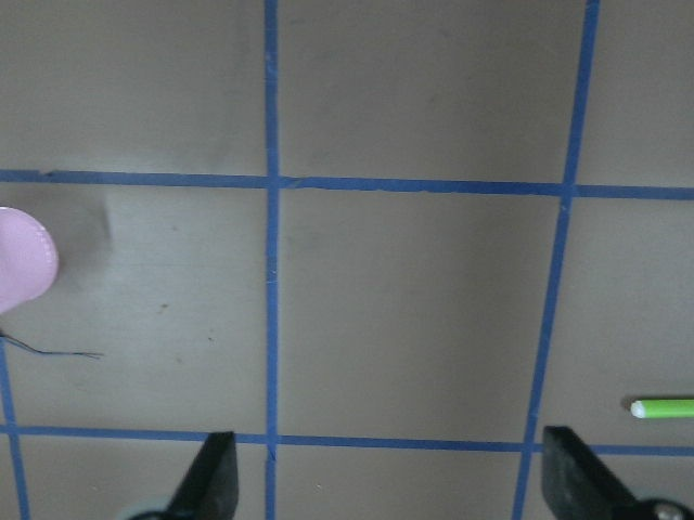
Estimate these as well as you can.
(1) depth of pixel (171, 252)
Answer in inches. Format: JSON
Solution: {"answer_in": 16.8}
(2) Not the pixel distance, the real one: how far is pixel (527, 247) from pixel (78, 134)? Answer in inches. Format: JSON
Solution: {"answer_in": 14.8}
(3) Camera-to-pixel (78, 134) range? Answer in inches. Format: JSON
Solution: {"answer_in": 15.9}
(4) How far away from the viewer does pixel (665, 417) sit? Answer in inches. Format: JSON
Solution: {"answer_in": 17.8}
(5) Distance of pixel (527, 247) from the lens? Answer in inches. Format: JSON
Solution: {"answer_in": 16.6}
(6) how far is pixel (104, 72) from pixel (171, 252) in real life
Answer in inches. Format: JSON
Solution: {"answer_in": 5.9}
